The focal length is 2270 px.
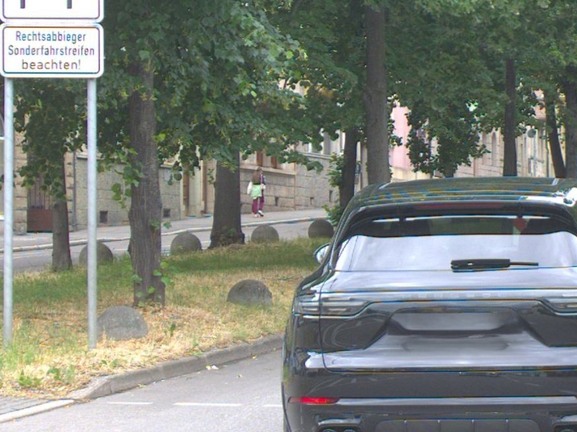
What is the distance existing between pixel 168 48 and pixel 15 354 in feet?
13.8

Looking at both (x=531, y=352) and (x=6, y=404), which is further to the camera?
(x=6, y=404)

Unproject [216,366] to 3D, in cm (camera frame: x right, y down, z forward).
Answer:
(-62, 130, 1957)

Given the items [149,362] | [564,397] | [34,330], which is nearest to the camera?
[564,397]

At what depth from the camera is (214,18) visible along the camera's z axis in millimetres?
21007

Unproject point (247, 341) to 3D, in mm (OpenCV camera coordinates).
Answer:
(-376, 1147, 20904)

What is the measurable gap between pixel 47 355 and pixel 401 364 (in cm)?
832

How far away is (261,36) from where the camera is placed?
20.5 metres

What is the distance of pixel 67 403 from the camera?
16.8 metres

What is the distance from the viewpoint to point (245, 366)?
20032mm

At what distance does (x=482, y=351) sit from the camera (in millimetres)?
11121

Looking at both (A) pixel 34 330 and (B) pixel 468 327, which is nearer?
(B) pixel 468 327

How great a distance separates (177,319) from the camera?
72.2ft

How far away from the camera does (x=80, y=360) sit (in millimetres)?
18808

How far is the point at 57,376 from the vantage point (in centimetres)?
1799

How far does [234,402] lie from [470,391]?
243 inches

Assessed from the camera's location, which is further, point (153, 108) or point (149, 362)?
point (153, 108)

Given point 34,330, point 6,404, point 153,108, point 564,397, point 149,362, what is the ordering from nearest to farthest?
1. point 564,397
2. point 6,404
3. point 149,362
4. point 34,330
5. point 153,108

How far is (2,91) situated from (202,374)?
3551 millimetres

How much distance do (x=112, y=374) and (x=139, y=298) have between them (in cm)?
634

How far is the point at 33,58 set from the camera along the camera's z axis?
19.4m

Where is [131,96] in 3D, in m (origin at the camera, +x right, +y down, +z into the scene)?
(-1.51, -1.14, 21.85)

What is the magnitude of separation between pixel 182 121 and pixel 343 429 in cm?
1248
